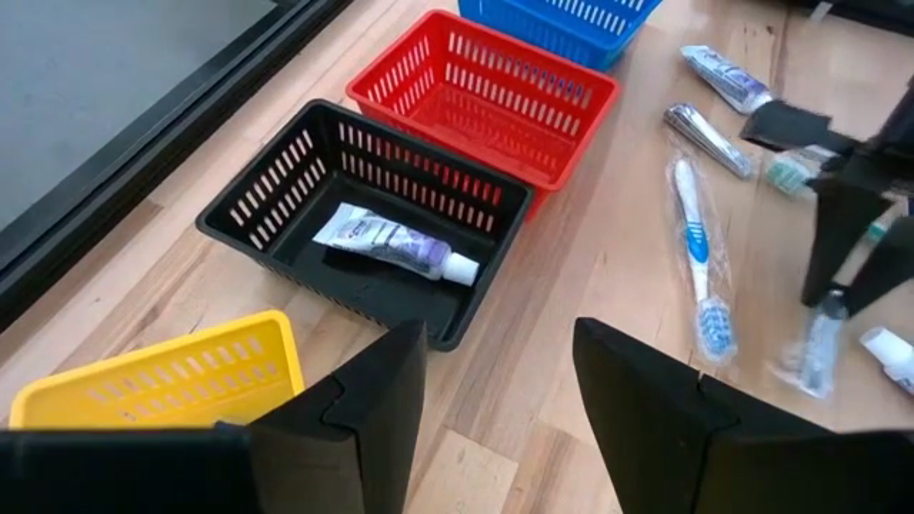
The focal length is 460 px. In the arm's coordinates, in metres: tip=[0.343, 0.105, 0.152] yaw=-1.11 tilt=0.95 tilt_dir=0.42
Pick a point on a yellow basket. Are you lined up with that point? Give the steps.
Yellow basket: at (157, 383)
Going straight down, the gripper lands at: (464, 468)
Gap right in the image ≈ -0.147 m
Gap up in the image ≈ 0.028 m
Image right, in the arm's axes = (cos(yaw), sin(yaw)) = (cos(-1.11), sin(-1.11)) = (0.445, -0.896)
Image up, in the arm's axes = (-sin(yaw), cos(yaw)) = (0.896, 0.445)
Move = gap right · image right + gap up · image up = -0.147 · (0.445, -0.896) + 0.028 · (0.896, 0.445) = (-0.040, 0.144) m
Goal = tip + move = (0.343, 0.105) + (-0.040, 0.144) = (0.303, 0.249) m
Distance to move = √((-0.040)² + 0.144²) = 0.149 m
Lined up (within 0.02 m)? 0.149 ≥ 0.02, so no
